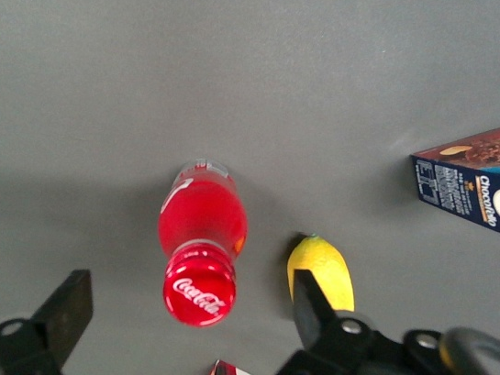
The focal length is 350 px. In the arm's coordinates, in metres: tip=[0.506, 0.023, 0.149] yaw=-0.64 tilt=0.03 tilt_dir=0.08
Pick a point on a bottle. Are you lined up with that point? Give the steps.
Bottle: pixel (201, 219)
Spot straight below the gripper: (188, 276)
Error right in the image ~ 0.005 m
Error up in the image ~ 0.018 m
Image right, in the arm's axes = (cos(yaw), sin(yaw)) = (cos(-0.64), sin(-0.64)) = (0.802, -0.597)
Image up, in the arm's axes = (-sin(yaw), cos(yaw)) = (0.597, 0.802)
Move = error right * image right + error up * image up = 0.005 * (0.802, -0.597) + 0.018 * (0.597, 0.802) = (0.015, 0.011) m
Goal = tip + move = (0.506, 0.023) + (0.015, 0.011) = (0.521, 0.034) m
Length of the move = sqrt(0.015**2 + 0.011**2) = 0.019 m
Lined up (within 0.02 m)? 0.019 < 0.02, so yes
